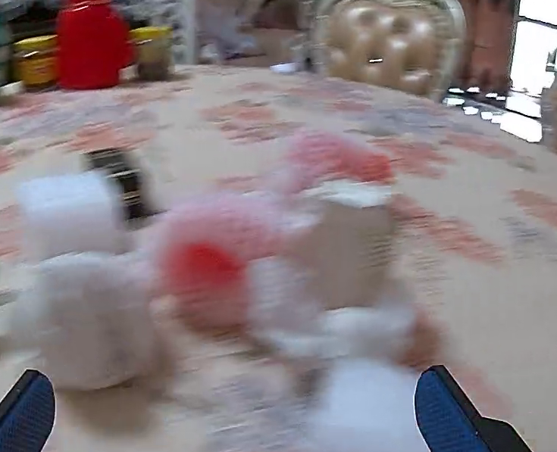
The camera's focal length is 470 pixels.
Can you tell how much farther the camera is from the surface at [468, 95] than from the surface at [361, 50], in inches? Round it.

150

From the viewpoint of this shot, is the white carton at [354, 241] under 20 inches away?

yes

What depth would a depth sensor at the camera report for the red flask at [92, 32], in inches? Round it.

31

If I'm looking through this camera, how far away is the yellow jar at [36, 59], in inches? Round it.

31

What is the direct line distance between the red flask at [92, 32] and the round table at [536, 278], in inches? Round it.

32

From the surface at [286, 322], how far is the surface at [198, 36], in inches? Round it.

120

Which is the more distant of the surface at [483, 154] and the round table at [536, 278]?

surface at [483, 154]

What's the camera's distance to the surface at [301, 334], in inches? Round it.

9

